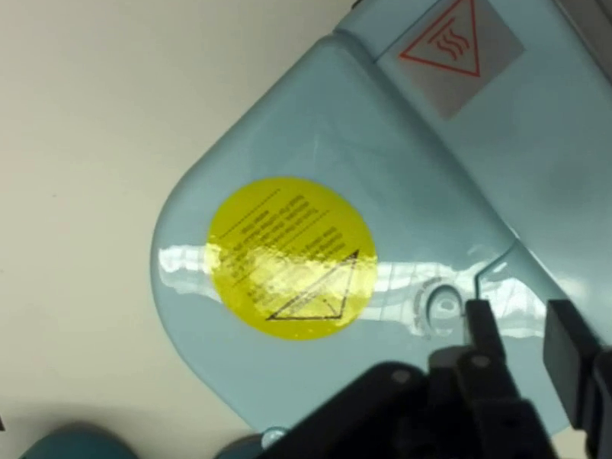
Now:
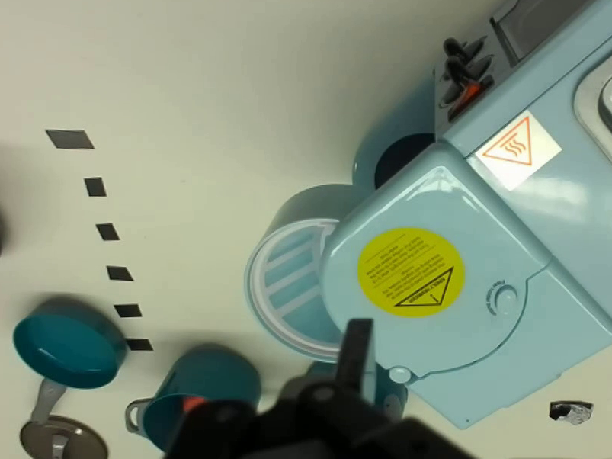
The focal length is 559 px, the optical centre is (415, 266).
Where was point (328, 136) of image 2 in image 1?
hidden
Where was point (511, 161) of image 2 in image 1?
[446, 67]
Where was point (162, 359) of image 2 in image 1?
[14, 443]
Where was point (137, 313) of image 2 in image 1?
out of view
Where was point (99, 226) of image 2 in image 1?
out of view
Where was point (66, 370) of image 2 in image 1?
out of view
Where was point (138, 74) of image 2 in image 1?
[4, 51]
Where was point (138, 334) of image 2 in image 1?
out of view
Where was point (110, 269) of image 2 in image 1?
out of view
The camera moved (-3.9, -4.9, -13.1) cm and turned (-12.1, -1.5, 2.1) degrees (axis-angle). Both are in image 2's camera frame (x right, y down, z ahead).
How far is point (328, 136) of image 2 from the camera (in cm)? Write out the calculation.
Same point in image 1: hidden, so can't triangulate
Depth ≈ 50.8 cm
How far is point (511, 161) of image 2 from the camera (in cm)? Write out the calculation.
Same point in image 1: (446, 67)
Lens distortion: small
Corrected for the turn = (446, 67) rotated by (12.1, 1.5, -2.1) degrees = (454, -81)
Parallax in y = -81 − 161 = -242 px
Pixels from centre = -81 − 266 = -347 px
Depth = (focal length × move down − pixels from centre × move ahead) ÷ parallax = (559 × (-4.9) − (-347) × (-13.1)) ÷ (-242) = (-2739.1 − 4545.7) ÷ (-242) = -7284.8 ÷ (-242) = 30.1 cm
